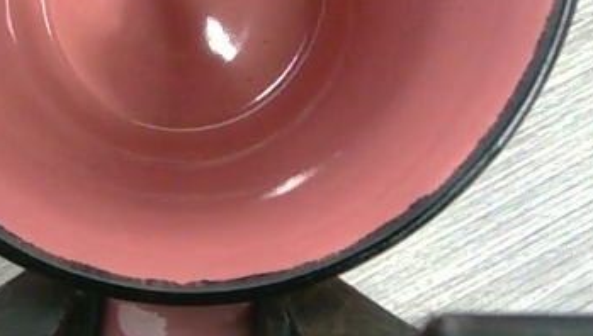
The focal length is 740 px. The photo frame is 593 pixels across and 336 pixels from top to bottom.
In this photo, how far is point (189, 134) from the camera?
0.423ft

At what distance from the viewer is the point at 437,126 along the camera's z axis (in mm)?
91

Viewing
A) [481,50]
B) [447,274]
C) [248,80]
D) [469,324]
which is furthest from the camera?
[447,274]

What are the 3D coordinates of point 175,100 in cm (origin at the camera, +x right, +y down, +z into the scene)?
(-2.2, -1.2, 12.9)

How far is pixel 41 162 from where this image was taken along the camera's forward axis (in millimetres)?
99

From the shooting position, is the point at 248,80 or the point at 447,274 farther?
the point at 447,274

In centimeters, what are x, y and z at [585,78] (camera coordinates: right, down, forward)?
(7.8, -2.5, 21.3)

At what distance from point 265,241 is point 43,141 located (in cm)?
3.8

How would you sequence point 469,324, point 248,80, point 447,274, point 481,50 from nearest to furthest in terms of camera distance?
point 469,324 → point 481,50 → point 248,80 → point 447,274

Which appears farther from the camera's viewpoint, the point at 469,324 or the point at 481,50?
the point at 481,50

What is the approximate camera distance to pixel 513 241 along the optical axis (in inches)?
8.51

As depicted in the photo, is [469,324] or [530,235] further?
[530,235]

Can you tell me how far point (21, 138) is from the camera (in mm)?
100

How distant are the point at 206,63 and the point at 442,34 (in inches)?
1.83

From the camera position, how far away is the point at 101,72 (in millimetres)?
126

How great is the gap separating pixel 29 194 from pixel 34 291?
13 mm

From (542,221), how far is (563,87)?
0.038 m

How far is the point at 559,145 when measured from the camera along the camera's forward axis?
0.215 m

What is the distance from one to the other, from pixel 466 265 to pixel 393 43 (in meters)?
0.120

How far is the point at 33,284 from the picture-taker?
9.4cm

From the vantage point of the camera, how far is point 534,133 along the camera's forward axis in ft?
0.701

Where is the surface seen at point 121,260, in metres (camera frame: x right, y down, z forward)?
(-0.021, 0.011, 0.085)

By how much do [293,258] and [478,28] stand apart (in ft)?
0.118
